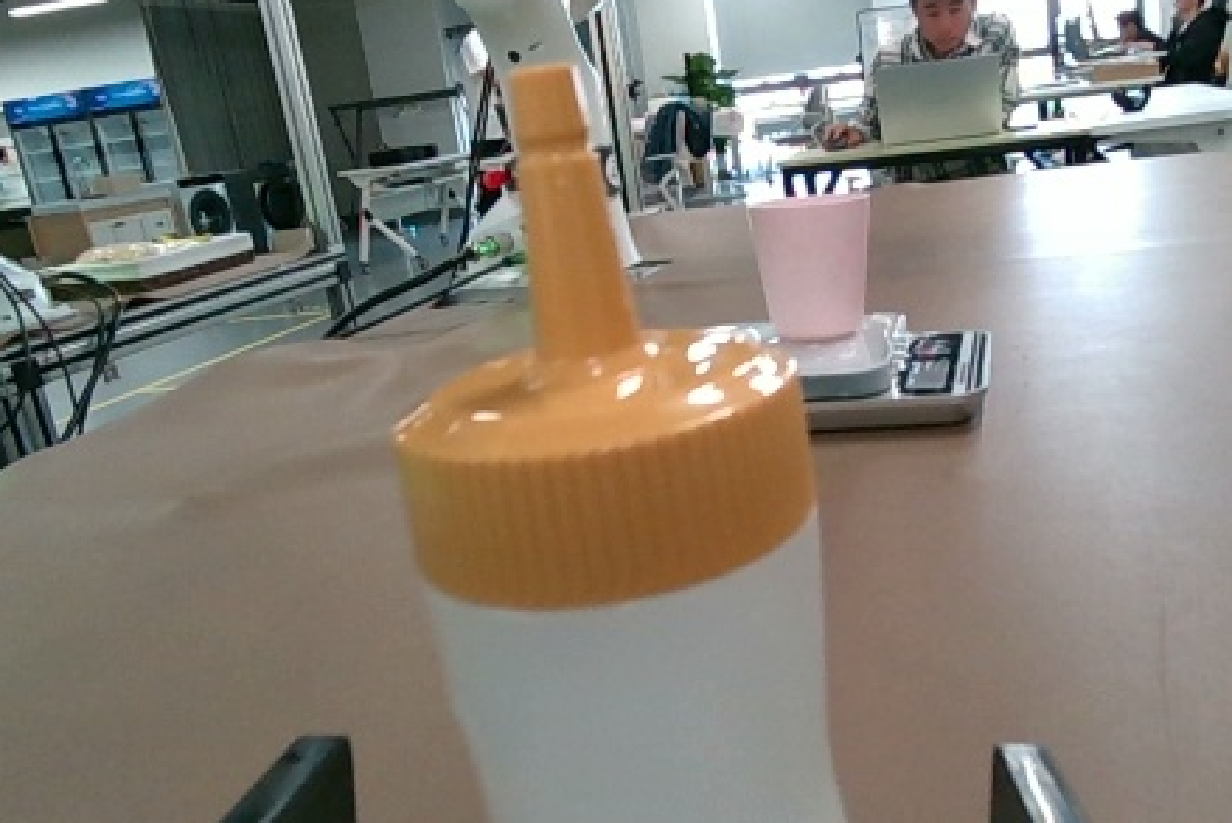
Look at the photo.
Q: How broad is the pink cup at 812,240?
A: 6.4 cm
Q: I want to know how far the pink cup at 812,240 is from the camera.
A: 64.2 cm
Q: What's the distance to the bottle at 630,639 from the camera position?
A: 12.3 cm
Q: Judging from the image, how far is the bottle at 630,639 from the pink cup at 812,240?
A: 53.2 cm
